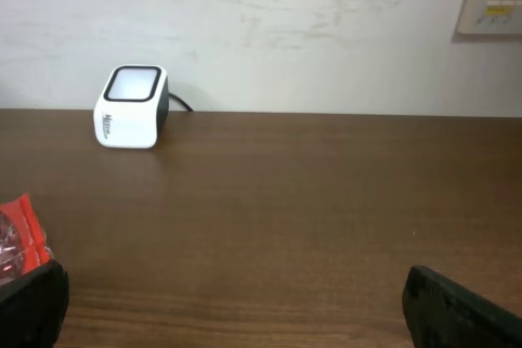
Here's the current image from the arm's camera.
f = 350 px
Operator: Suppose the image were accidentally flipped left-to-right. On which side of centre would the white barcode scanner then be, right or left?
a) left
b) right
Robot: b) right
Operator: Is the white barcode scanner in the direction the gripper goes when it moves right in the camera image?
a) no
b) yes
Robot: a) no
